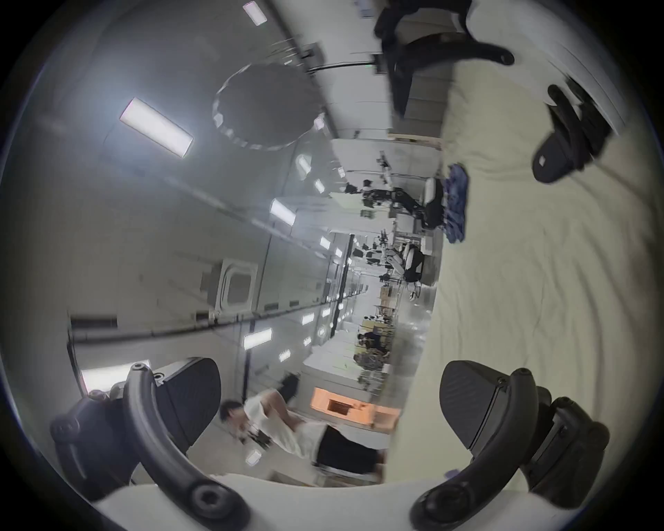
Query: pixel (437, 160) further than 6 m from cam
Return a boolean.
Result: false
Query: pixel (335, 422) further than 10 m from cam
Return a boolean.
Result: false
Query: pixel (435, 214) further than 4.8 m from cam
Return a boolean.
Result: false
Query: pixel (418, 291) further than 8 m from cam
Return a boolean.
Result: false
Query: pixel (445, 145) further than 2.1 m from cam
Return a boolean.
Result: false
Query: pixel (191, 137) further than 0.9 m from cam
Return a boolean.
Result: true
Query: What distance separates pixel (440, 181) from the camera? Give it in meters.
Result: 2.26 m
